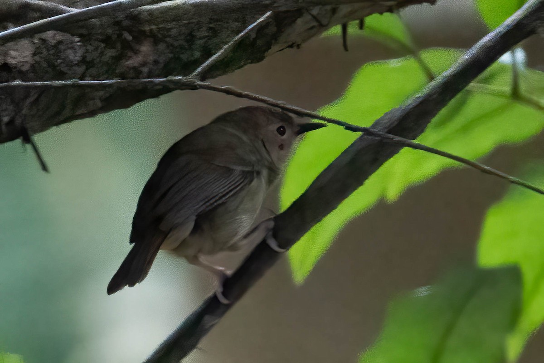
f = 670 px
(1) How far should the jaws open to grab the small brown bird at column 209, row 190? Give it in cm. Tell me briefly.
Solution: Just about 5 cm.
